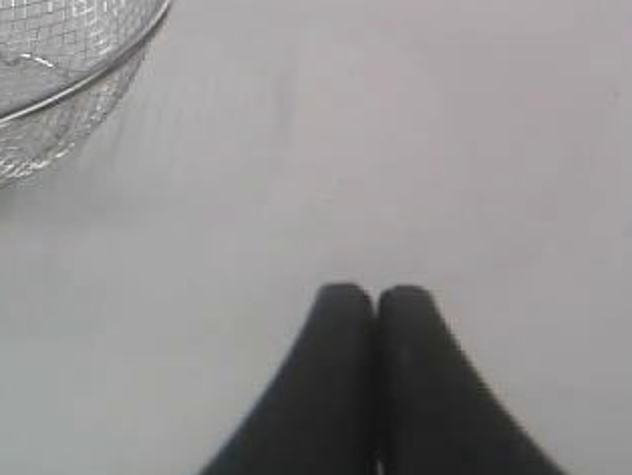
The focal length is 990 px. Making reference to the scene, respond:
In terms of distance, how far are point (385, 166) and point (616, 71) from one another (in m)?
0.13

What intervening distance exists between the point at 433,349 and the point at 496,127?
12.44 inches

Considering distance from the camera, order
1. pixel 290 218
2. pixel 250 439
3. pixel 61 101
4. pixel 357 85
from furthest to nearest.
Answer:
pixel 357 85 → pixel 290 218 → pixel 61 101 → pixel 250 439

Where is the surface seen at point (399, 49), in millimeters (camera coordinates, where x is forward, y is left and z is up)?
(456, -39, 87)

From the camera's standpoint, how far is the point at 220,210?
14.76 inches

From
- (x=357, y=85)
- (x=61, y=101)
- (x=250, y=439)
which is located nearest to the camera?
(x=250, y=439)

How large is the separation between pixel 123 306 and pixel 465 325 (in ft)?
0.37

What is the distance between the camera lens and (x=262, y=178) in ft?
1.27

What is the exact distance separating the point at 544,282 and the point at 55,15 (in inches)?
9.85

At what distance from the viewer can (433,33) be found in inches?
18.33

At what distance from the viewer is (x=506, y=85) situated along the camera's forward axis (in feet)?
1.42

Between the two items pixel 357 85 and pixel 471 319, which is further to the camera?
pixel 357 85

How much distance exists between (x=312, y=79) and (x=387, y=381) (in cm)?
34.9

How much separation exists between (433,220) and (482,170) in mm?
37

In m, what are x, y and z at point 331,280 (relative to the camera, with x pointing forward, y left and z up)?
(0.348, -0.005, -0.015)

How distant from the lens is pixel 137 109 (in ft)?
1.39

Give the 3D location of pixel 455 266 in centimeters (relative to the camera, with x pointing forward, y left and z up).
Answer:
(35.0, -4.9, -1.0)

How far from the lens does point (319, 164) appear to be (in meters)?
0.39

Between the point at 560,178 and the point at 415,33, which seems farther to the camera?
the point at 415,33

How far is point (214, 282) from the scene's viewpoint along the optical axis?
0.35m

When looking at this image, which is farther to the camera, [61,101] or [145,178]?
[145,178]

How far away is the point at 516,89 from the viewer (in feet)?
1.41

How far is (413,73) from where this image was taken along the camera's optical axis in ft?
1.44
